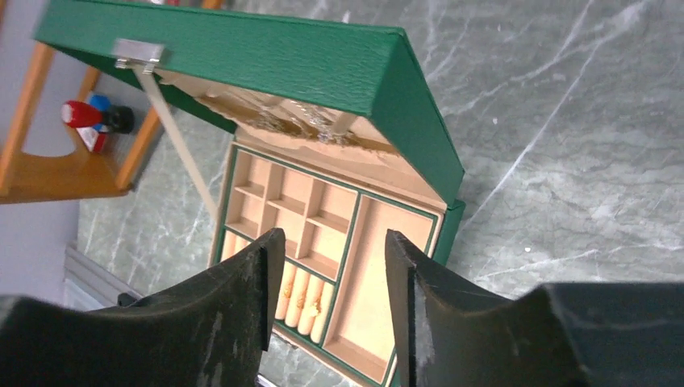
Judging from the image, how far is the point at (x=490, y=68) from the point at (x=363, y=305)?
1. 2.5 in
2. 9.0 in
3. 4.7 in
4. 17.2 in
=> 2. 9.0 in
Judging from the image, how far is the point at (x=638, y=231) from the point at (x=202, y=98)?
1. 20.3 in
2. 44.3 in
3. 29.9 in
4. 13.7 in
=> 4. 13.7 in
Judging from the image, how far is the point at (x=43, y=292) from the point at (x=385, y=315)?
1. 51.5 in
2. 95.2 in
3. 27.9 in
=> 3. 27.9 in
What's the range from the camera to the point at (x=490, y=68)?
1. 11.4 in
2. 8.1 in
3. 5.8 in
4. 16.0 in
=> 1. 11.4 in
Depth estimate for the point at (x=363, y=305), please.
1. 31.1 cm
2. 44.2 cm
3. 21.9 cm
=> 1. 31.1 cm
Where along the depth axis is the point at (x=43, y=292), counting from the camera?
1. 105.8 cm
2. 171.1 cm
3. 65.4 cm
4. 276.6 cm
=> 3. 65.4 cm
